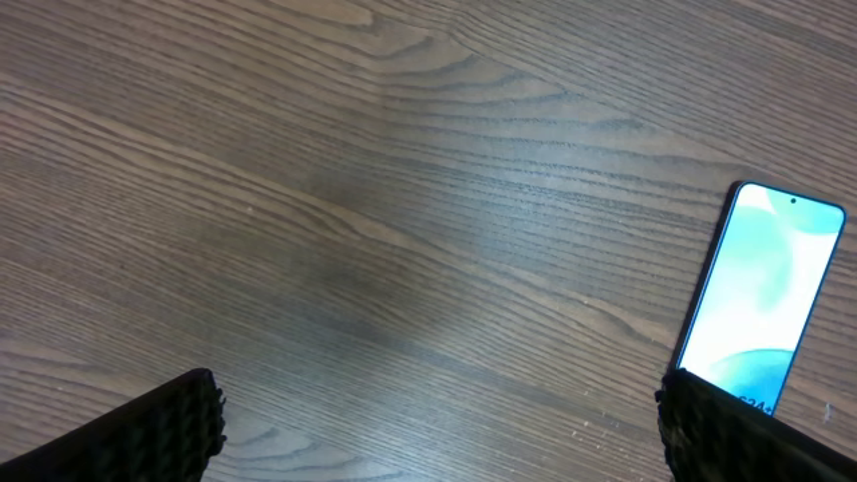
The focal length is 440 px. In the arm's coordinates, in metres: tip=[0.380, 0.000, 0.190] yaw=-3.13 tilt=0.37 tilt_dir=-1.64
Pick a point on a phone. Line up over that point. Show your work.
Phone: at (781, 226)
Spot straight below the gripper: (419, 266)
Error right in the image ≈ 0.236 m
Error up in the image ≈ 0.029 m
Image right, in the arm's axes = (cos(yaw), sin(yaw)) = (cos(-3.13), sin(-3.13)) = (-1.000, -0.012)
Image up, in the arm's axes = (-sin(yaw), cos(yaw)) = (0.012, -1.000)
Move = error right · image right + error up · image up = 0.236 · (-1.000, -0.012) + 0.029 · (0.012, -1.000) = (-0.236, -0.032) m
New position = tip + move = (0.380, 0.000) + (-0.236, -0.032) = (0.144, -0.032) m
Distance to move = √((-0.236)² + (-0.032)²) = 0.238 m
Lined up to begin with (within 0.02 m)? 0.238 ≥ 0.02, so no
